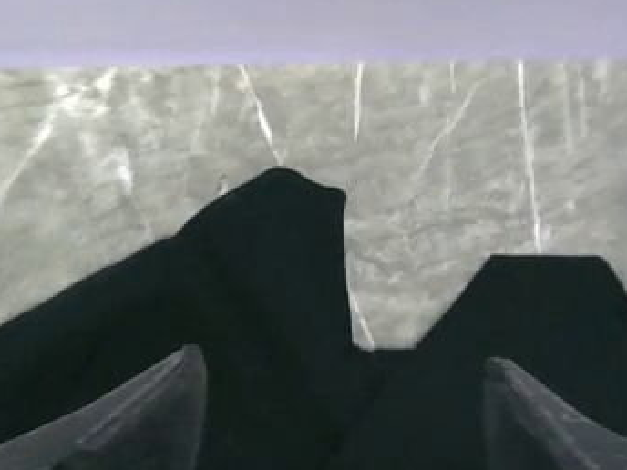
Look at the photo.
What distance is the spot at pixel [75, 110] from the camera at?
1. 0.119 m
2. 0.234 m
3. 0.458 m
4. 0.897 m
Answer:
3. 0.458 m
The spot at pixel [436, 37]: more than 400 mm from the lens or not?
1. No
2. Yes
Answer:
2. Yes
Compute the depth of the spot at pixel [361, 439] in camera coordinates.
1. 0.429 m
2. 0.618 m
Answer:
1. 0.429 m
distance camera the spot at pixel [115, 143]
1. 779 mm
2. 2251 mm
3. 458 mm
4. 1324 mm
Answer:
3. 458 mm
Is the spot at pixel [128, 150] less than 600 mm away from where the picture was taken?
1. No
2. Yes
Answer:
2. Yes
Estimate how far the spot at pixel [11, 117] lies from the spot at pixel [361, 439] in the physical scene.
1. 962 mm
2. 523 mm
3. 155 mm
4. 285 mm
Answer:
4. 285 mm
